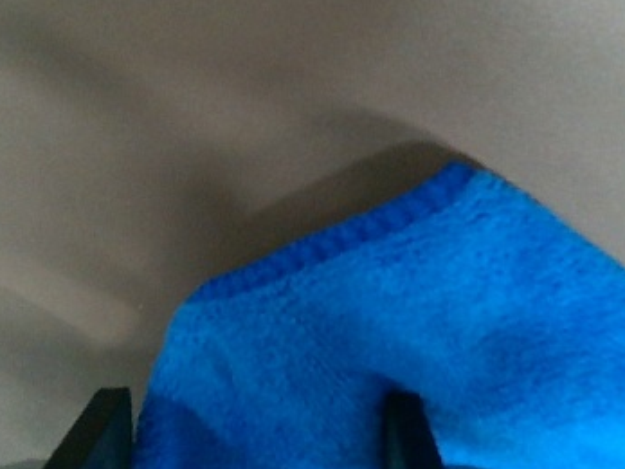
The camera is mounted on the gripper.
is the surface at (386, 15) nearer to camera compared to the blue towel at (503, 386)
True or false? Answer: True
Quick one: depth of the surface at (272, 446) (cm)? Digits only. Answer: 15.1
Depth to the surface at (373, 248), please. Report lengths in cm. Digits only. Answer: 13.5
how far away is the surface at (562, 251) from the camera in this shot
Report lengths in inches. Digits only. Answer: 5.5
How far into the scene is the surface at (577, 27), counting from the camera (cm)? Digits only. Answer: 12.6
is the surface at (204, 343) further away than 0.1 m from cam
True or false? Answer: True
